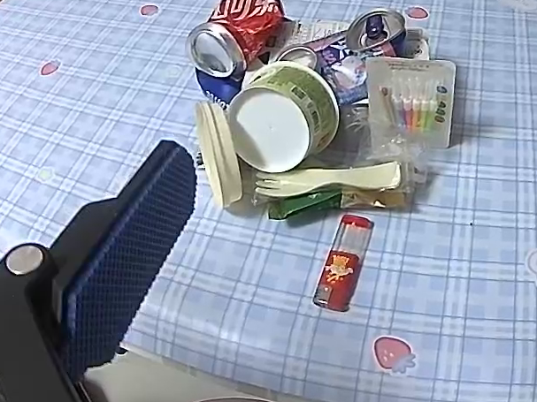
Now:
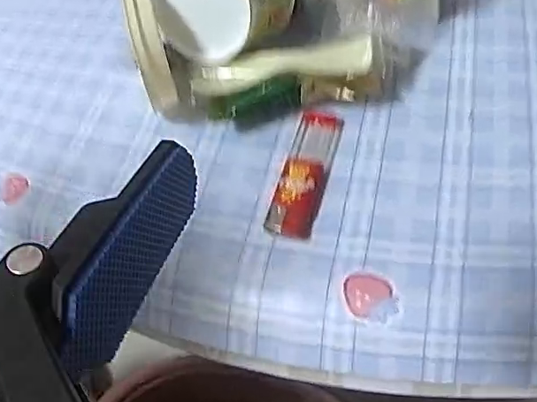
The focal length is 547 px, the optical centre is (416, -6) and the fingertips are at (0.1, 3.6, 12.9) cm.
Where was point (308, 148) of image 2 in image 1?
[346, 243]
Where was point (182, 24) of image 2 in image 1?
[250, 142]
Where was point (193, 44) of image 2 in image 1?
[258, 158]
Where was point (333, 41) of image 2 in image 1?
[369, 163]
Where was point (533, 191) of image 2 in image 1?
[516, 283]
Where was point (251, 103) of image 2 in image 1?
[303, 207]
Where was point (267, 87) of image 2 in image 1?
[316, 195]
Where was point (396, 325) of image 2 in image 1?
[413, 375]
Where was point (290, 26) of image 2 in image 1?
[331, 145]
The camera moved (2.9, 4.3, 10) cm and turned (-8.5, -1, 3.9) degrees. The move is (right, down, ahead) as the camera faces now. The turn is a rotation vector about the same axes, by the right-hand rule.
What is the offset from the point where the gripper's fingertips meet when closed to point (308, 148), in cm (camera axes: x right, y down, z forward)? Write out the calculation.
Match in image 1: (346, 243)
Lens distortion: noticeable, but triangulation still works here
Corrected for the turn = (346, 243) rotated by (8.5, 1, -3.9) degrees = (373, 154)
Shift in x = 373 - 308 = 65 px
Pixels from centre = 373 - 416 = -43 px
Depth = (focal length · move right - pixels from centre · move ahead) / shift = (547 · 2.9 - (-43) · 10) / 65 = (1586.3 - (-430)) / 65 = 2016.3 / 65 = 31.0 cm
Right of the camera ≈ -6.4 cm
Down from the camera ≈ 9.2 cm
From the fingertips = (right, down, depth) - fingertips = (-6.4, 9.2, 31.0) - (0.1, 3.6, 12.9) = (-6.5, 5.6, 18.1) cm
Would the fingertips close on that exact spot? no
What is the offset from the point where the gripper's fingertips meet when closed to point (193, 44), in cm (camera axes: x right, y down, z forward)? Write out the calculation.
Match in image 1: (258, 158)
Lens distortion: noticeable, but triangulation still works here
Corrected for the turn = (258, 158) rotated by (8.5, 1, -3.9) degrees = (282, 82)
Shift in x = 282 - 193 = 89 px
Pixels from centre = 282 - 416 = -134 px
Depth = (focal length · move right - pixels from centre · move ahead) / shift = (547 · 2.9 - (-134) · 10) / 89 = (1586.3 - (-1340)) / 89 = 2926.3 / 89 = 32.9 cm
Right of the camera ≈ -14.3 cm
Down from the camera ≈ 3.2 cm
From the fingertips = (right, down, depth) - fingertips = (-14.3, 3.2, 32.9) - (0.1, 3.6, 12.9) = (-14.4, -0.4, 20.0) cm
Would the fingertips close on that exact spot? no
